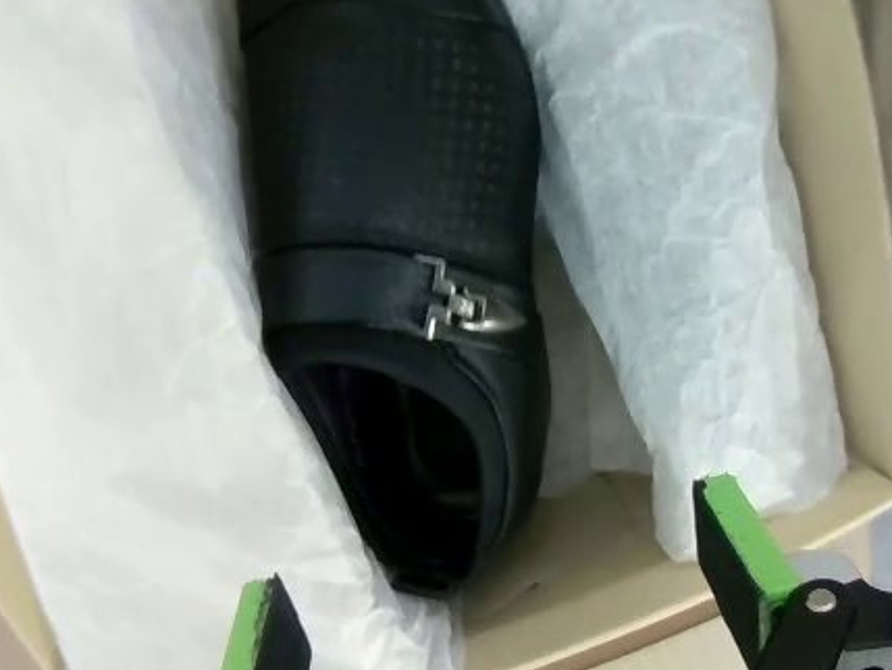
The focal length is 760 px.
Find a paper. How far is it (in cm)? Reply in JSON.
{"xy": [67, 306], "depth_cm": 24.1}
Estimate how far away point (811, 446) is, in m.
0.26
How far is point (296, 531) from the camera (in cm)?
23.5
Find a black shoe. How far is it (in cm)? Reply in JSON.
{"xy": [387, 200], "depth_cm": 21.3}
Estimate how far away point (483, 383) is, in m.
0.23
